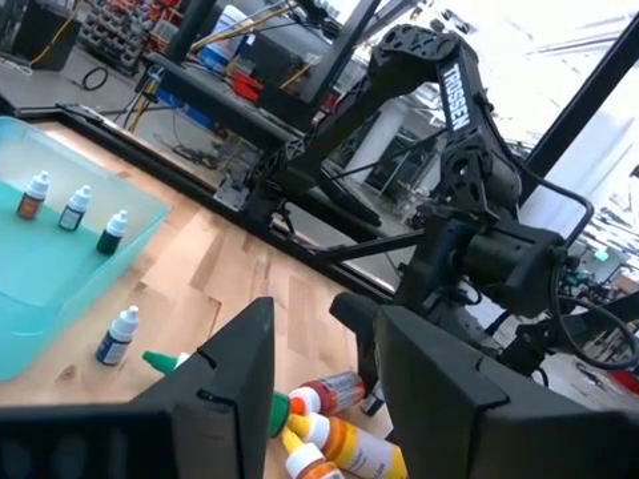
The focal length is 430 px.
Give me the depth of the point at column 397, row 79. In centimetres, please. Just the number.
60.4
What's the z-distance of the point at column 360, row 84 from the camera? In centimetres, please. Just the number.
63.6
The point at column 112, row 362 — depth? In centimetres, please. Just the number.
31.7
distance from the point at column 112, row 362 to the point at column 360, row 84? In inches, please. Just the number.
19.7
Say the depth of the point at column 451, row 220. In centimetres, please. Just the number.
41.0
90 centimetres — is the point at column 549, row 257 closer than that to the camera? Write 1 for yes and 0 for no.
1
